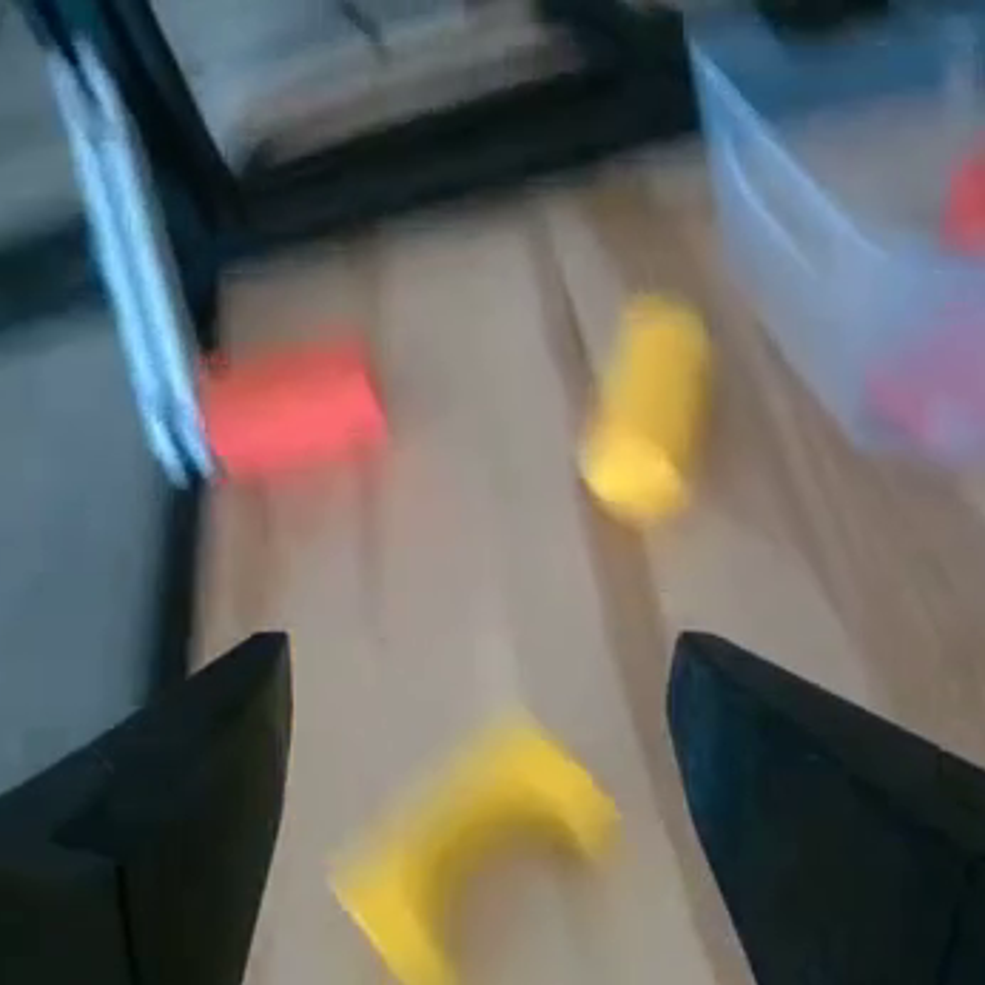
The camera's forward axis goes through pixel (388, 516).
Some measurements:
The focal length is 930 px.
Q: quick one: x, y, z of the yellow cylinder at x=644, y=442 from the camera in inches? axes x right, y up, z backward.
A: 2.8, 0.8, -10.5
